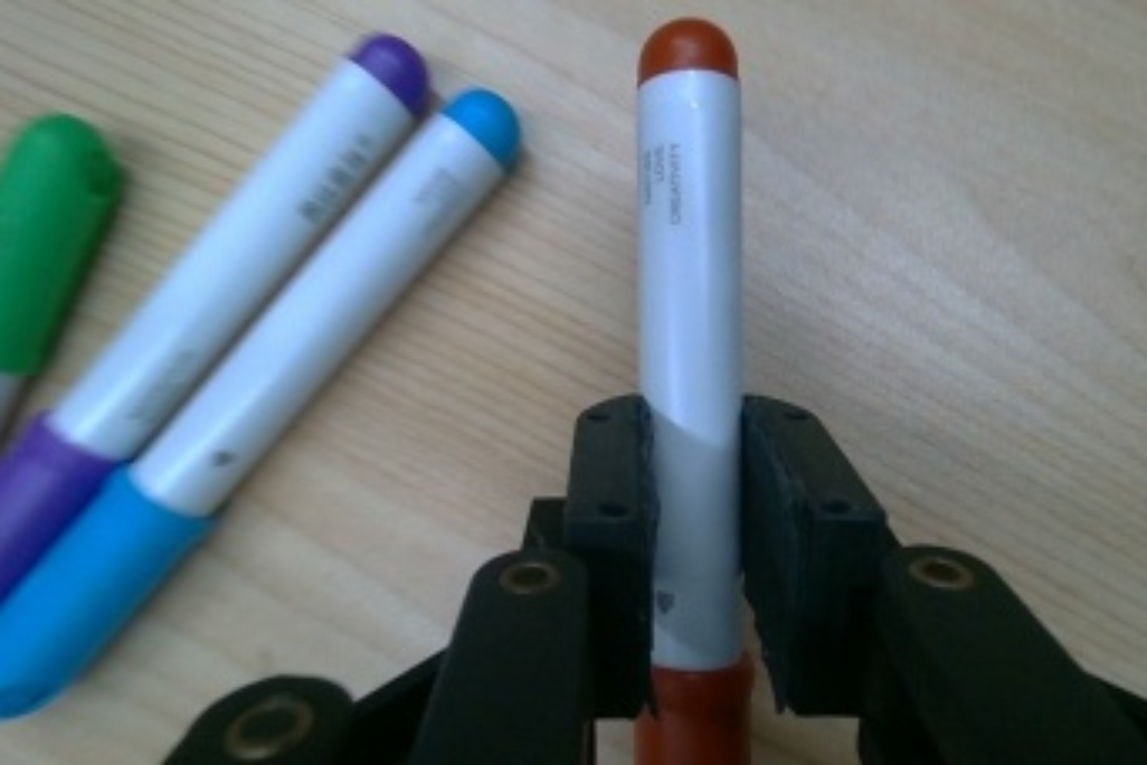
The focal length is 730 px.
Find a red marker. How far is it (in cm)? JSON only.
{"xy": [692, 739], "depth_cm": 8.8}
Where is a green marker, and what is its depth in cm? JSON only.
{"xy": [51, 206], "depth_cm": 12.6}
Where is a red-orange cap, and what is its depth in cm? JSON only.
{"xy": [685, 45], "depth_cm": 8.7}
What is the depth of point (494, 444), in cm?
13.2
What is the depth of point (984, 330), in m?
0.13
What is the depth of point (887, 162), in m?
0.13
